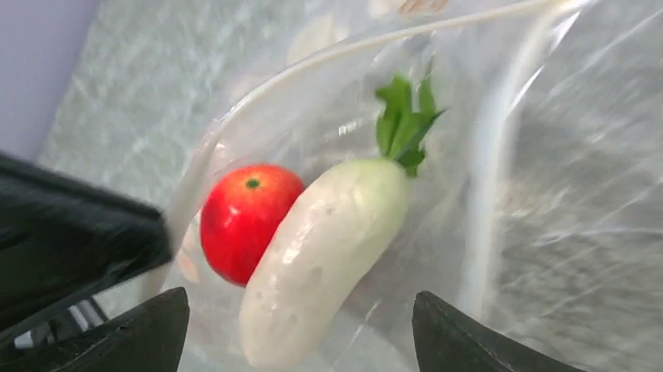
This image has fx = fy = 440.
To be level with the red apple, the gripper must still advance 11 centimetres.
The photo places the white-and-green vegetable at a depth of 21 centimetres.
The left/right displacement of the white-and-green vegetable relative to the tool tip is 2 centimetres to the right.
